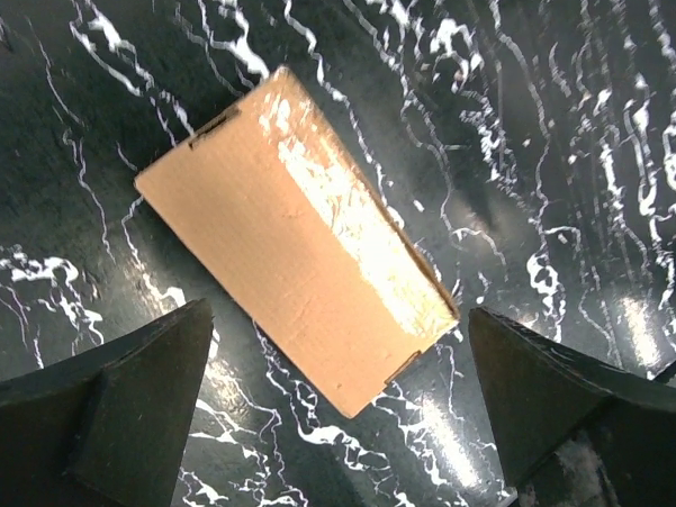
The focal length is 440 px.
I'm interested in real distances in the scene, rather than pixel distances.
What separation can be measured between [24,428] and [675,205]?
0.496 meters

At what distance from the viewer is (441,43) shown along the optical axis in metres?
0.294

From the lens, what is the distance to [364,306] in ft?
0.833

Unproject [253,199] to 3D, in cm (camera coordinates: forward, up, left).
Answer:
(22.4, 2.7, 4.3)

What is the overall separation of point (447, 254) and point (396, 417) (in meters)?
0.133

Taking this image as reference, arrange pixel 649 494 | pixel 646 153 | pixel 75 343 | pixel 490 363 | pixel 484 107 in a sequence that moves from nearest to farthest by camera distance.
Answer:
1. pixel 649 494
2. pixel 490 363
3. pixel 75 343
4. pixel 484 107
5. pixel 646 153

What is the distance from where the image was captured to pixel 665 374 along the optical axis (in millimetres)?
439

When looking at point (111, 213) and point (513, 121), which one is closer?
point (111, 213)

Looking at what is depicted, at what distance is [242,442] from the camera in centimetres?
30.1

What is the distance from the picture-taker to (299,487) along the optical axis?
1.060ft

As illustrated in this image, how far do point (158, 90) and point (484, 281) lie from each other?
0.262m

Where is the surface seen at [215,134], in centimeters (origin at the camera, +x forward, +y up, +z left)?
(21.1, 5.7, 5.9)

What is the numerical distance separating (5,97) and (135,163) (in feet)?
0.217

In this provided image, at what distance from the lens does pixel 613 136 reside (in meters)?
0.358

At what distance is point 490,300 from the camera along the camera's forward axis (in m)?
0.348

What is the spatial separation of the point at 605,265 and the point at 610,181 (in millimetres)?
75

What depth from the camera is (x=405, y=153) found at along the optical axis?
0.301 m

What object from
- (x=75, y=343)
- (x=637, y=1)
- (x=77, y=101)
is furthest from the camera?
(x=637, y=1)

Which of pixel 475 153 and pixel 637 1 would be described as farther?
pixel 637 1

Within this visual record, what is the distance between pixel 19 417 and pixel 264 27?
9.84 inches

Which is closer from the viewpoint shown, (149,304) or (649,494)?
(649,494)

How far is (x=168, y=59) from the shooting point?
24.4 cm

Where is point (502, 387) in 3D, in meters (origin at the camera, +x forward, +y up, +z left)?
(0.115, -0.036, -0.044)
